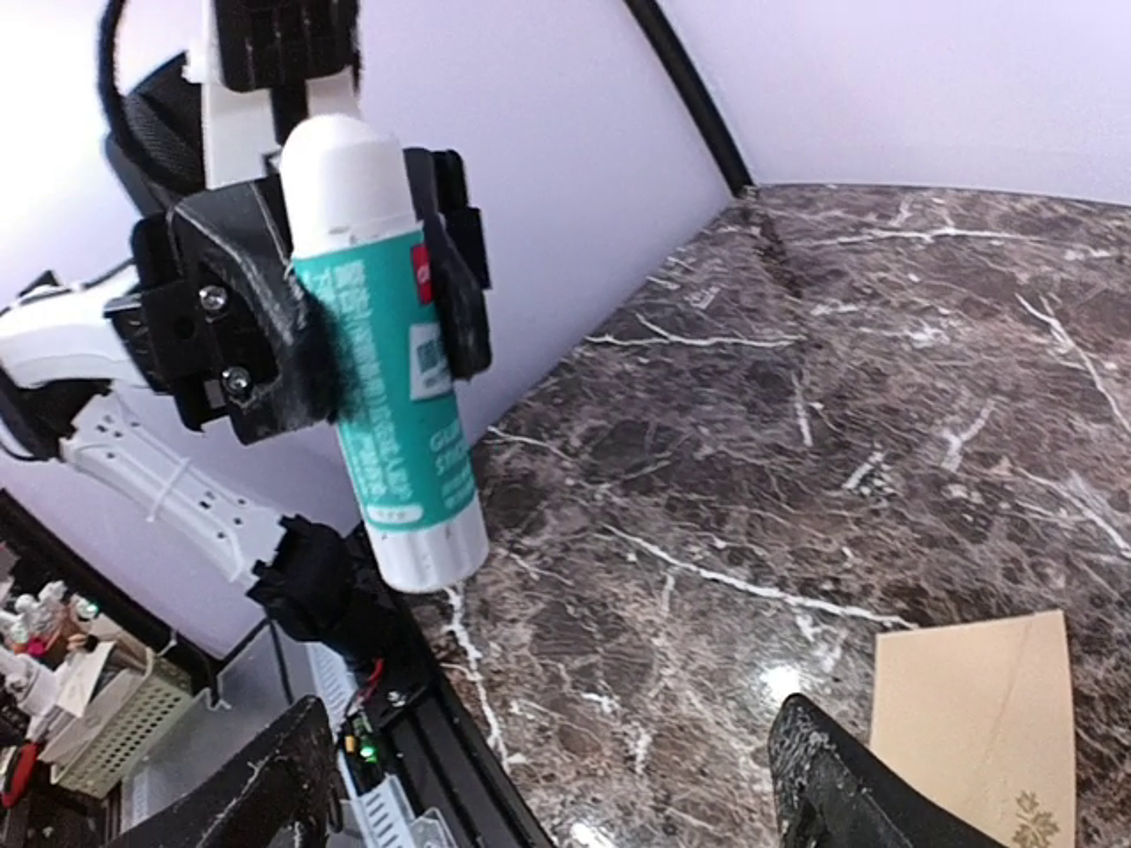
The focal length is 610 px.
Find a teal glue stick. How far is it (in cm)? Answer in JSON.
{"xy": [356, 228], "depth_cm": 8.7}
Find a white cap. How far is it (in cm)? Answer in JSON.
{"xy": [343, 172], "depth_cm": 8.4}
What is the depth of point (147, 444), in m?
0.405
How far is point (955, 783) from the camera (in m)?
0.210
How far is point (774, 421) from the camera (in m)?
0.463
